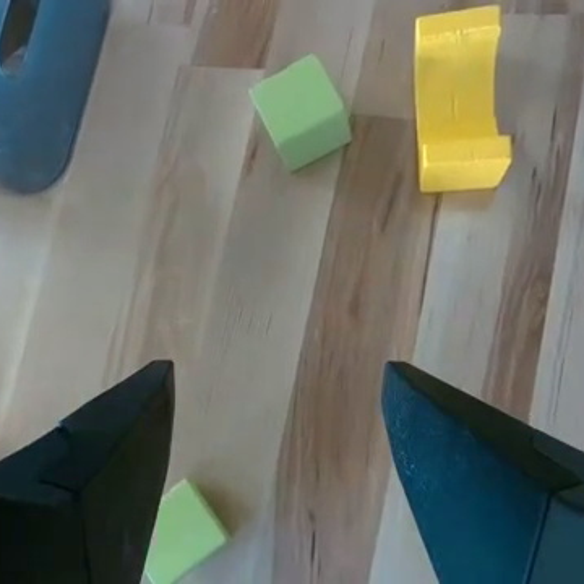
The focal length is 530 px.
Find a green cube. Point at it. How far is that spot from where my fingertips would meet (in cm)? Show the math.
Where the fingertips would meet: pixel (287, 388), depth ≈ 11.0 cm
Green cube: pixel (299, 111), depth ≈ 20.8 cm
Ahead = object depth - fingertip depth = 20.8 - 11.0 = 9.8 cm
Right of the fingertips ≈ 1.4 cm
Down from the fingertips ≈ -9.3 cm
Distance = sqrt(ahead^2 + right^2 + down^2) = sqrt(9.8^2 + 1.4^2 + (-9.3)^2) = 13.6 cm
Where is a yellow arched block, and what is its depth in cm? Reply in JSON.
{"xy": [459, 99], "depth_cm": 21.0}
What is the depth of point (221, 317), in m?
0.23
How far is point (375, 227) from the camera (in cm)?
22.1
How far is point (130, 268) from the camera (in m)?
0.25
